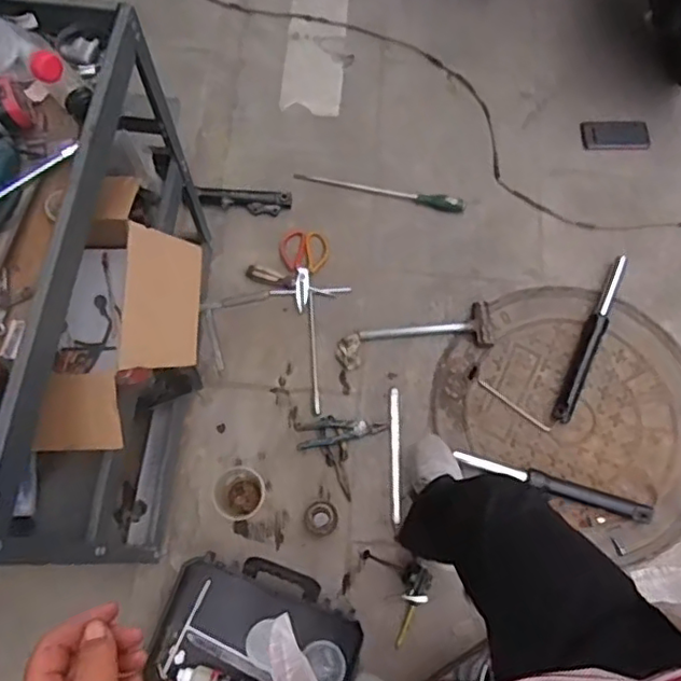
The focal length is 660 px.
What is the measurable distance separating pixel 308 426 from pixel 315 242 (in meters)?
0.439

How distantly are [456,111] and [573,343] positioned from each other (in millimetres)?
684

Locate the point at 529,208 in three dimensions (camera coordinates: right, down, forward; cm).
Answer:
(46.1, -32.1, 159.7)

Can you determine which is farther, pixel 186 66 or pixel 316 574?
pixel 186 66

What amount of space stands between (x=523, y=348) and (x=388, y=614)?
2.110ft

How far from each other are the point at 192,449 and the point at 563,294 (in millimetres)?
919

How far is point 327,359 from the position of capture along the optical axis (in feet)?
4.755

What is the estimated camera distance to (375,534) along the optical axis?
4.345 feet

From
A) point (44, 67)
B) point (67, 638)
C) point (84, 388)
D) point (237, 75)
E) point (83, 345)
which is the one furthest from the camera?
point (237, 75)

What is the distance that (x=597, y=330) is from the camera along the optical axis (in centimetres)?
146.0

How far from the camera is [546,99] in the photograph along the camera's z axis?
172.4 centimetres

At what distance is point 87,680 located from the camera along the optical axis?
1.226ft

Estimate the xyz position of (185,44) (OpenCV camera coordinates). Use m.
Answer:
(-0.417, -0.797, 1.768)

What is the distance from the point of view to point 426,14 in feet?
5.971

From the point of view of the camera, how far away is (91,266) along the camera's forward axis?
3.238 ft

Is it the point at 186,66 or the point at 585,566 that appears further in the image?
the point at 186,66

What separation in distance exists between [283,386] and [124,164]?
0.571 m

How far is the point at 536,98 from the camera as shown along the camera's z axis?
1.731 m

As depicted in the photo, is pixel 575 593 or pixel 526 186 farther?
pixel 526 186

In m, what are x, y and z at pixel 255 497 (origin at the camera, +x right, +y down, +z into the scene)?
(-0.171, 0.318, 1.328)

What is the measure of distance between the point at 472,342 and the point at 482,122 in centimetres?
61.4

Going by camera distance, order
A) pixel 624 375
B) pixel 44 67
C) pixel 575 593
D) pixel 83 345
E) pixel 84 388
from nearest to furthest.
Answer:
pixel 575 593
pixel 44 67
pixel 84 388
pixel 83 345
pixel 624 375

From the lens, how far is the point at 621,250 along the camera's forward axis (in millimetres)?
1564
